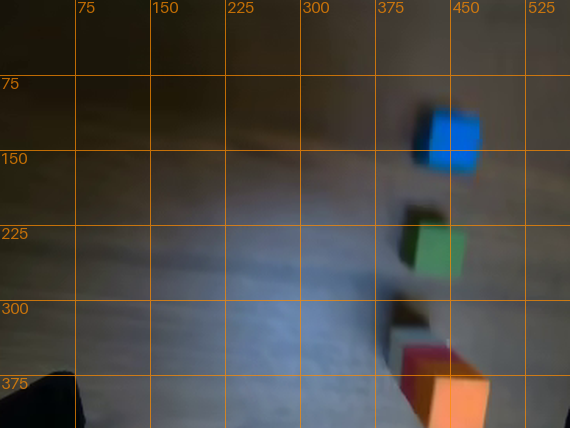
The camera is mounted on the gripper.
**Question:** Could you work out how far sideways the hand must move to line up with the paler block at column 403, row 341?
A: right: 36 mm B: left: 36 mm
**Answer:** A: right: 36 mm

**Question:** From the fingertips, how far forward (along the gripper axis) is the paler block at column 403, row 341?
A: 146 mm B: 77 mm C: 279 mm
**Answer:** A: 146 mm

